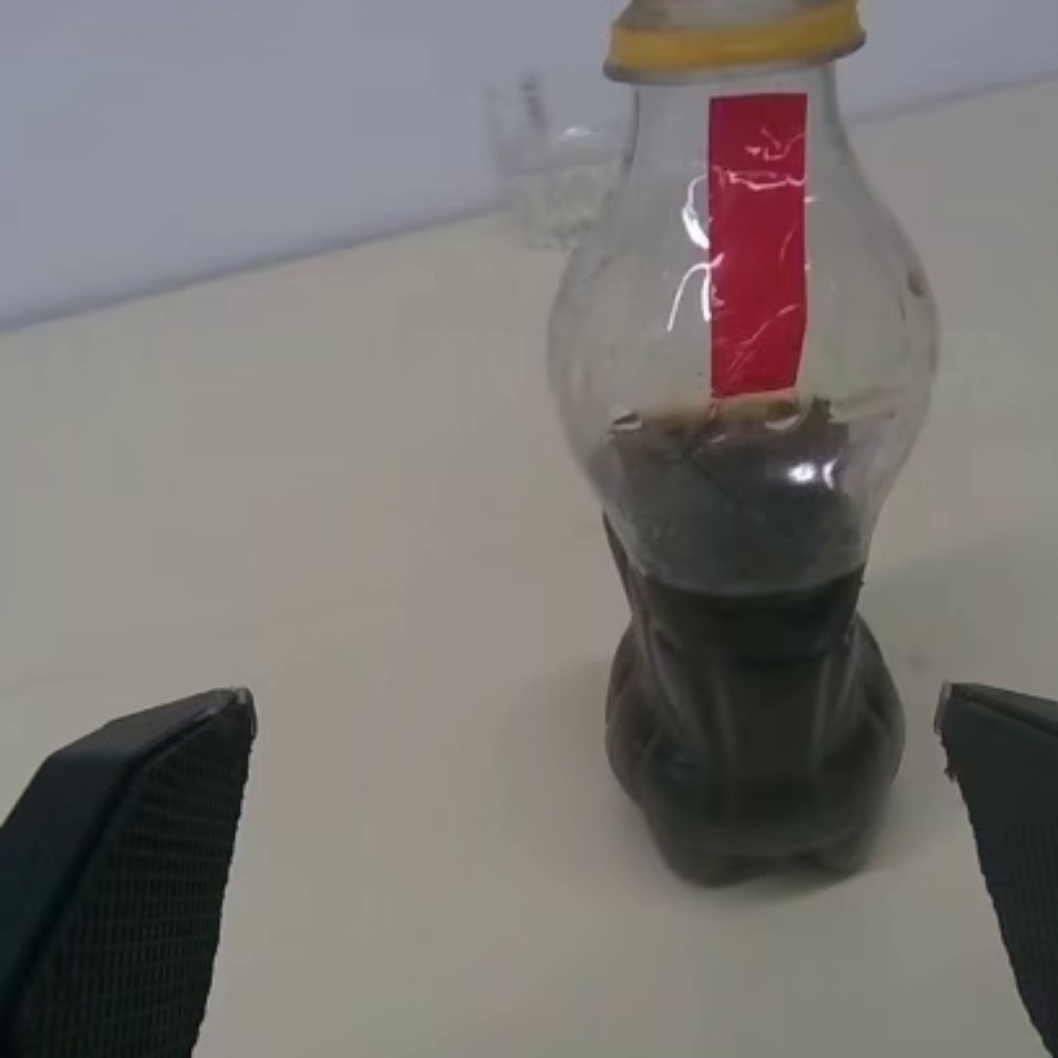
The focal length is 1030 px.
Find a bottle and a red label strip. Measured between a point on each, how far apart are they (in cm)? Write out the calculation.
Bottle: pixel (743, 316), depth ≈ 14.5 cm
Red label strip: pixel (756, 130), depth ≈ 13.4 cm
Offset in the image plane ≈ 2.2 cm
Depth offset = 14.5 − 13.4 = 1.1 cm
Straight-line distance = √(offset in the image plane² + depth offset²) = √(2.2² + 1.1²) = 2.5 cm
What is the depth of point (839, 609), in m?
0.165
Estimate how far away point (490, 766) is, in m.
0.237
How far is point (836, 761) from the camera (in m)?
0.183
